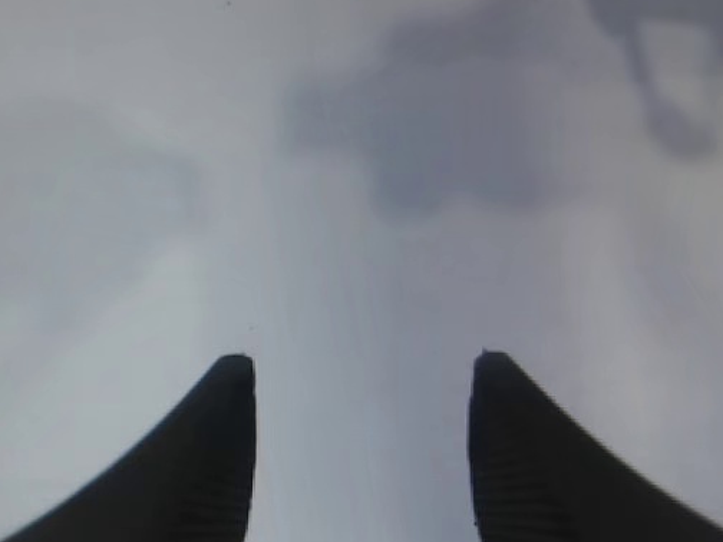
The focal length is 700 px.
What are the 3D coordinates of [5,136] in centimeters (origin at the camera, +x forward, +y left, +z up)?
(22.9, 11.7, 4.4)

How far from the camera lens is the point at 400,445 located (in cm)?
25.3

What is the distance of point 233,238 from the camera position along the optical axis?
240 mm

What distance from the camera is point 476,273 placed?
24.9 centimetres

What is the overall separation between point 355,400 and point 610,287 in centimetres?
9.9

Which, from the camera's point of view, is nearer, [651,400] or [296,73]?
[296,73]

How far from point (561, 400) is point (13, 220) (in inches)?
7.77

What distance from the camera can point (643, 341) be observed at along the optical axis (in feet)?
0.845

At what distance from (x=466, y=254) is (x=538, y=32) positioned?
8.2 centimetres

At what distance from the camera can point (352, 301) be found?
0.807 ft

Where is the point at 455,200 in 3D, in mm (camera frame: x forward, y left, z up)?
(246, -33, 25)

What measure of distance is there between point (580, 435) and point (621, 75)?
0.190 m

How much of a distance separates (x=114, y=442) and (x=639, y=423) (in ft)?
0.601

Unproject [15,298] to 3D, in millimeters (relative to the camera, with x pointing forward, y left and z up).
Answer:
(235, 115, -9)

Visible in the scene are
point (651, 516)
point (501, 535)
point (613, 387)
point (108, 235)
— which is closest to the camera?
point (651, 516)

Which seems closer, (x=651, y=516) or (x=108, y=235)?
(x=651, y=516)

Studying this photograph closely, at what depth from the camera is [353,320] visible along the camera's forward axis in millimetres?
247

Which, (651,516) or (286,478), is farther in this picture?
(286,478)

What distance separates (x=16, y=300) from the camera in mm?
235

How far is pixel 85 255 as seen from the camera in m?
0.236

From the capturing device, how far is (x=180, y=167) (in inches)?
9.29

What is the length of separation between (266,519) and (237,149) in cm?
12.7

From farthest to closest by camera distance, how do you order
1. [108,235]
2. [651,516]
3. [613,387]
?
[613,387] > [108,235] > [651,516]
